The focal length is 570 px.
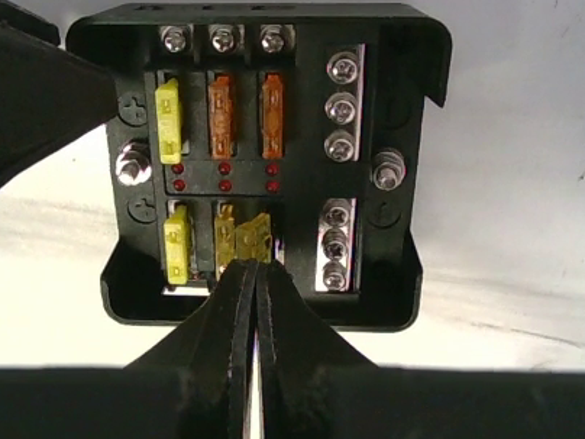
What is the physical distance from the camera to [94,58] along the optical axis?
136 millimetres

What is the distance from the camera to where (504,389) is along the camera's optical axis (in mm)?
34

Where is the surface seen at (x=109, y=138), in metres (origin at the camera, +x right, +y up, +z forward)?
(-0.048, 0.021, 0.147)

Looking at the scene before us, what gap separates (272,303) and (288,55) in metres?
0.061

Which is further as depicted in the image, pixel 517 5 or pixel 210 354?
pixel 517 5

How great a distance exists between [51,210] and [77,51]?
62mm

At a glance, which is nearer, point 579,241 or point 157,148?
point 157,148

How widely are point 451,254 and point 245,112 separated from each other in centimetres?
8.6

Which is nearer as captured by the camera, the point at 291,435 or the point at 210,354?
the point at 291,435

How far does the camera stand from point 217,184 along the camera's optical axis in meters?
0.147

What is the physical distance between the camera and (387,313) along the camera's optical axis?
0.159 m

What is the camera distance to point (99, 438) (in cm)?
3.1

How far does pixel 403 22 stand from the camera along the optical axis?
0.414 feet

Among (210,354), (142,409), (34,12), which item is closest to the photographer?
(142,409)

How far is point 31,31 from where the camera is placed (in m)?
0.132

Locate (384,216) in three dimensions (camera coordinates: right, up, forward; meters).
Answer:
(0.024, 0.001, 0.153)

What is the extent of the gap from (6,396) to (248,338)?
6.2 cm

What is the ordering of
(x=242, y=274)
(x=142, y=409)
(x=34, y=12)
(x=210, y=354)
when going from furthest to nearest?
(x=34, y=12)
(x=242, y=274)
(x=210, y=354)
(x=142, y=409)

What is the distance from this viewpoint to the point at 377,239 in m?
0.157

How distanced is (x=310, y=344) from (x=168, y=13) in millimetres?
85

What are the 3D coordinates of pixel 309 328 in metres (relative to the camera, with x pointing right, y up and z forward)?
(0.003, -0.018, 0.096)

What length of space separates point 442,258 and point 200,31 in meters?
0.105

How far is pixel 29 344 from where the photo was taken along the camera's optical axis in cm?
19.9
